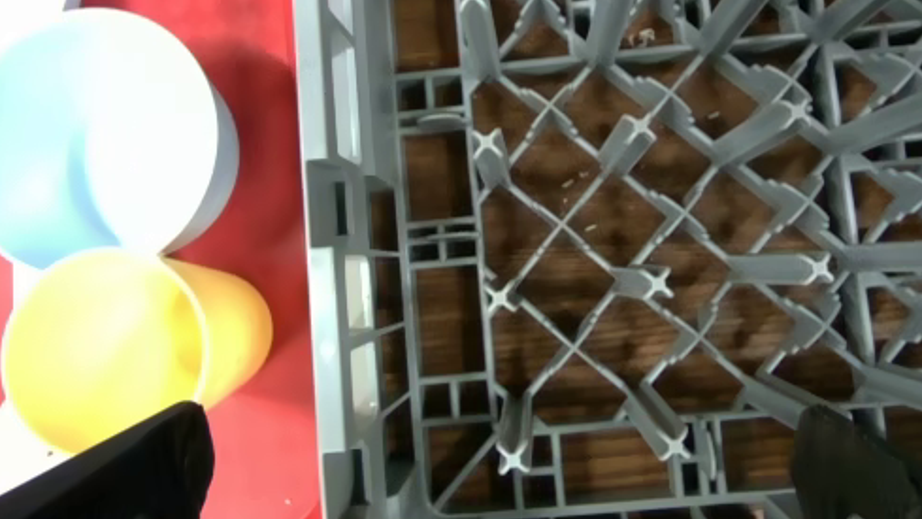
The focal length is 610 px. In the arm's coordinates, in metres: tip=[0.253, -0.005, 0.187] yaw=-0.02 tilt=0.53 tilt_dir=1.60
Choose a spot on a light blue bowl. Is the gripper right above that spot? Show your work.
Light blue bowl: at (95, 138)
Where the gripper would land: (515, 327)
Gap right in the image ≈ -0.211 m
Gap up in the image ≈ 0.090 m
Image right, in the arm's axes = (cos(yaw), sin(yaw)) = (cos(-0.02), sin(-0.02)) = (1.000, -0.020)
Image up, in the arm's axes = (-sin(yaw), cos(yaw)) = (0.020, 1.000)
Move = gap right × image right + gap up × image up = -0.211 × (1.000, -0.020) + 0.090 × (0.020, 1.000) = (-0.209, 0.094) m
New position = tip + move = (0.253, -0.005) + (-0.209, 0.094) = (0.044, 0.089) m
Length of the move = √((-0.209)² + 0.094²) = 0.229 m
Lined up (within 0.02 m)? 0.229 ≥ 0.02, so no
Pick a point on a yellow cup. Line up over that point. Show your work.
Yellow cup: at (140, 331)
Where the gripper would land: (515, 327)
Gap right in the image ≈ -0.175 m
Gap up in the image ≈ -0.003 m
Image right, in the arm's axes = (cos(yaw), sin(yaw)) = (cos(-0.02), sin(-0.02)) = (1.000, -0.020)
Image up, in the arm's axes = (-sin(yaw), cos(yaw)) = (0.020, 1.000)
Move = gap right × image right + gap up × image up = -0.175 × (1.000, -0.020) + (-0.003) × (0.020, 1.000) = (-0.175, 0.000) m
New position = tip + move = (0.253, -0.005) + (-0.175, 0.000) = (0.078, -0.005) m
Length of the move = √((-0.175)² + 0.000²) = 0.175 m
Lined up to begin with (within 0.02 m)? 0.175 ≥ 0.02, so no
